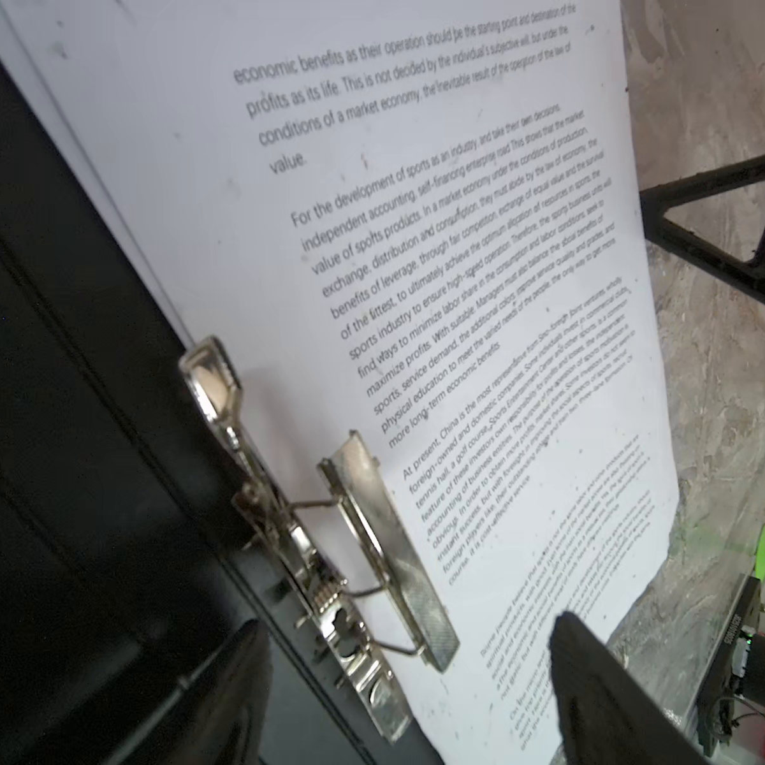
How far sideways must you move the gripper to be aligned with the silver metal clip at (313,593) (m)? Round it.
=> 0.02 m left
